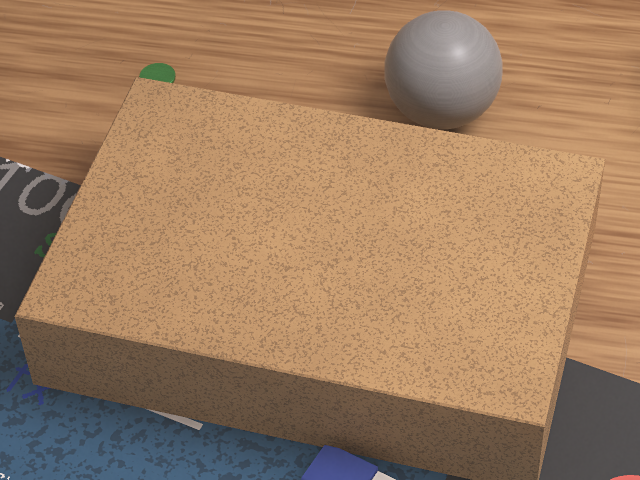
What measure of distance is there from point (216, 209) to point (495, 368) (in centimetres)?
14.3

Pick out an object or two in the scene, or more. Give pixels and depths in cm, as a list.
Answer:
- coin (158, 72): 82.9 cm
- box (320, 279): 67.5 cm

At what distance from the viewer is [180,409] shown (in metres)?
0.687

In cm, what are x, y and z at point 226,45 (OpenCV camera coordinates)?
(-4.8, -10.0, 84.4)

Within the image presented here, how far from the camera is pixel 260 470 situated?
2.207 ft

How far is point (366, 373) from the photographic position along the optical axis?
643 mm

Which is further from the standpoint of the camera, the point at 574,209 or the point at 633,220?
the point at 633,220

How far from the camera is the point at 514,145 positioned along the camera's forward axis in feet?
2.371

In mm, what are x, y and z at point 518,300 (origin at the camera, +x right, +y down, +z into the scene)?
(81, 25, 665)

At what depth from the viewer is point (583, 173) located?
0.710m

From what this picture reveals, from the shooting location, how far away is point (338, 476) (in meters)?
0.656

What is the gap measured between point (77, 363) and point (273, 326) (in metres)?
0.087

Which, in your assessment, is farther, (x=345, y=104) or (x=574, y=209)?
(x=345, y=104)

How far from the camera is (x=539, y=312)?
661mm

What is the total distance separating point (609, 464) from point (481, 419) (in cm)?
7.1

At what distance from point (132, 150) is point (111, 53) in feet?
0.427

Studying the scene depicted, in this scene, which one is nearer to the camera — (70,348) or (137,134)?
(70,348)

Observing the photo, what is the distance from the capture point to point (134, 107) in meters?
0.745
